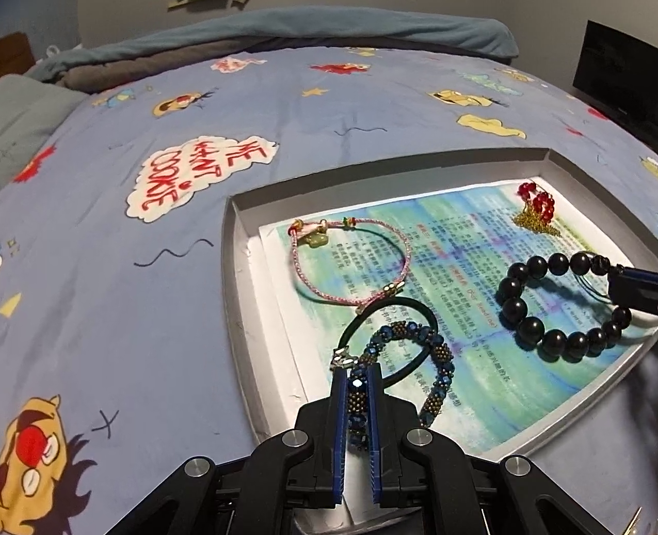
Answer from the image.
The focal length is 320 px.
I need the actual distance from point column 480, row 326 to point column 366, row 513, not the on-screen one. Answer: 110 millimetres.
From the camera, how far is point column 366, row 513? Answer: 91 millimetres.
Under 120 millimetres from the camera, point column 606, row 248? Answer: Nope.
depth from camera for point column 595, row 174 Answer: 289 millimetres.
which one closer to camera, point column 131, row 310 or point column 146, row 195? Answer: Point column 131, row 310.
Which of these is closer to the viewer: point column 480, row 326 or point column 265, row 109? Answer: Point column 480, row 326.
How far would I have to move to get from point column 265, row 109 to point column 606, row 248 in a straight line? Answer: 432 millimetres.
